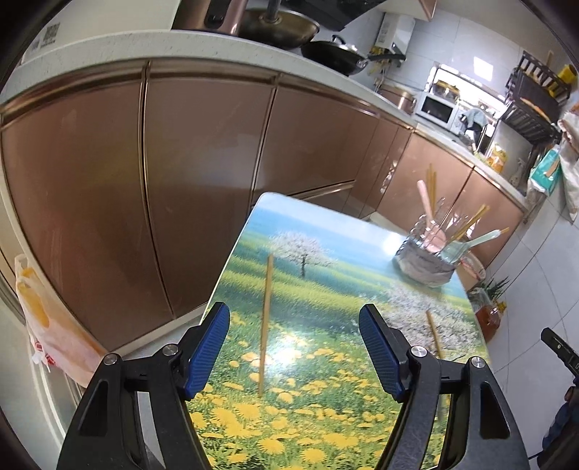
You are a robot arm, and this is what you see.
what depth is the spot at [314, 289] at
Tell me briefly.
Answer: Roughly 36.5 centimetres from the viewpoint.
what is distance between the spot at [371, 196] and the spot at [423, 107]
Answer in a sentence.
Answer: I get 107.3 centimetres.
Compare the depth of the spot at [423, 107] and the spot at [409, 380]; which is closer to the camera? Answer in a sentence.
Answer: The spot at [409, 380] is the nearer one.
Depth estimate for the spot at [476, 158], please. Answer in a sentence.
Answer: It's 90.8 centimetres away.
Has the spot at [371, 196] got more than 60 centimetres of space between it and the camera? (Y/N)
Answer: Y
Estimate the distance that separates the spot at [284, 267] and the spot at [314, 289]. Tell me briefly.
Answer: Looks like 6.5 centimetres.
